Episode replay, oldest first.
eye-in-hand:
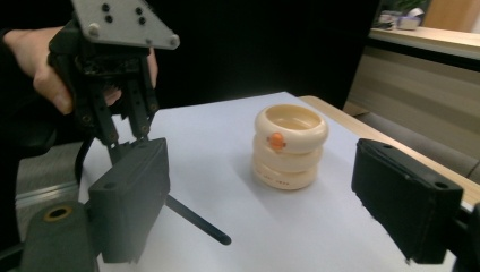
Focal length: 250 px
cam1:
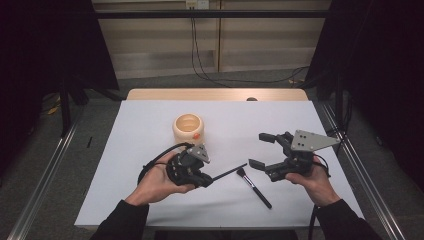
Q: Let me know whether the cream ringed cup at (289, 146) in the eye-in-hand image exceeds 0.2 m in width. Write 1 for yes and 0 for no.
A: 0
